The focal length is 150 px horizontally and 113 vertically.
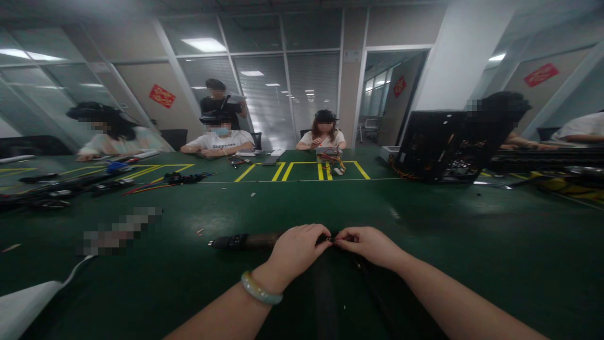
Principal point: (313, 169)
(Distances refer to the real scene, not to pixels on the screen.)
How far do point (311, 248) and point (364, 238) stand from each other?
109mm

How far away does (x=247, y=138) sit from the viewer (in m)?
1.256

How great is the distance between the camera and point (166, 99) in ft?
9.024

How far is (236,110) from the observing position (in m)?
2.061

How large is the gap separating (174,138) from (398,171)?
2205 mm

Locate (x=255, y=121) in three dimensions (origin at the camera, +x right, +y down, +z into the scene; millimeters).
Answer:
(-1662, -1836, 4211)

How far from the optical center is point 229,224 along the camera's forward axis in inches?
16.14

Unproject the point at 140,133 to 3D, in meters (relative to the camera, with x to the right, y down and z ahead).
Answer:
(-1.571, -0.426, 1.331)

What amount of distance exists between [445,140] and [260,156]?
3.268 feet

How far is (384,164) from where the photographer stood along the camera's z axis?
80.8 centimetres

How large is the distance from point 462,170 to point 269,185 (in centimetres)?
78.8

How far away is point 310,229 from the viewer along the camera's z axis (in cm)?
29.6

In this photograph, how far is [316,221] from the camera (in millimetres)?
407

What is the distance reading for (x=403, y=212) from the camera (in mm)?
439

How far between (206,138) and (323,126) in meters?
1.040

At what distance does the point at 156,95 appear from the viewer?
2.683m

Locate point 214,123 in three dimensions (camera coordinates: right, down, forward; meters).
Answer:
(-0.840, -0.517, 1.245)
